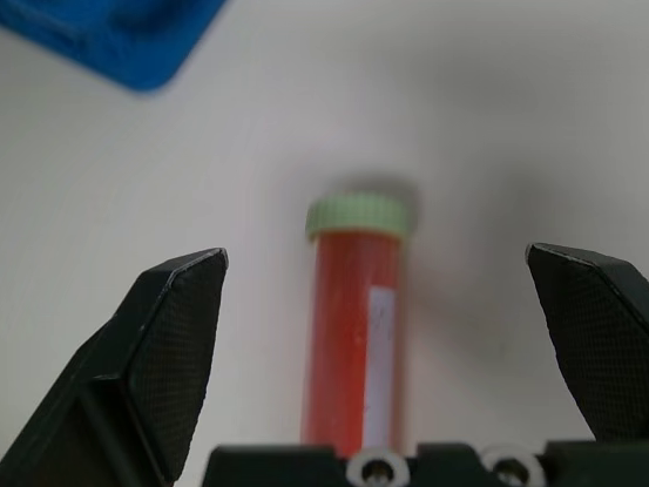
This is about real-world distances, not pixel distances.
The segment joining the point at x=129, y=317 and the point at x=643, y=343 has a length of 7 cm.
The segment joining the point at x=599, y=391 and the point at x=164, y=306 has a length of 7 cm.
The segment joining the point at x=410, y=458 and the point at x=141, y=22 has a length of 21 cm.
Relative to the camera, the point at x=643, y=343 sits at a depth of 6 cm.
